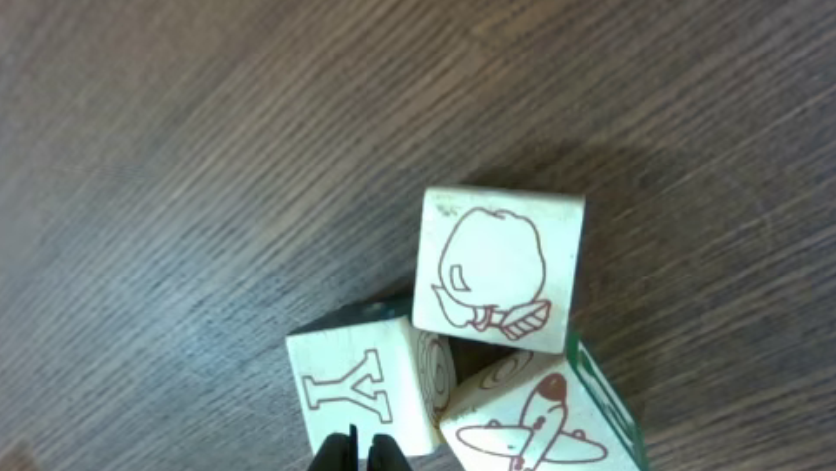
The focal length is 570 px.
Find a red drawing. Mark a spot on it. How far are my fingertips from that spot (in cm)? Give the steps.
Where the fingertips would meet: at (360, 461), depth ≈ 9.5 cm
Red drawing: at (492, 256), depth ≈ 10.8 cm
Forward = object depth - fingertip depth = 10.8 - 9.5 = 1.3 cm
Right of the fingertips ≈ 2.5 cm
Down from the fingertips ≈ -3.4 cm
Distance = √(forward² + right² + down²) = √(1.3² + 2.5² + (-3.4)²) = 4.4 cm
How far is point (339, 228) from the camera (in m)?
0.152
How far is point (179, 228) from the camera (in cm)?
17.2
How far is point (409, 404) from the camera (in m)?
0.119
